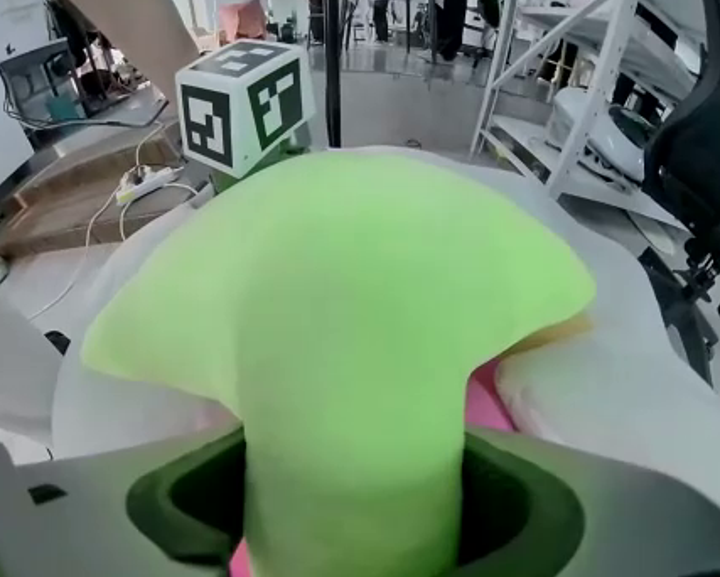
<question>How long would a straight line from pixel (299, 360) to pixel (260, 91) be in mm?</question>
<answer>They're about 162 millimetres apart.</answer>
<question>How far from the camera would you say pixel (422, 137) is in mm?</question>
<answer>Estimated at 1156 millimetres.</answer>
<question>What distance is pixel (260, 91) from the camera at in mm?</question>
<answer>I'd estimate 132 millimetres.</answer>
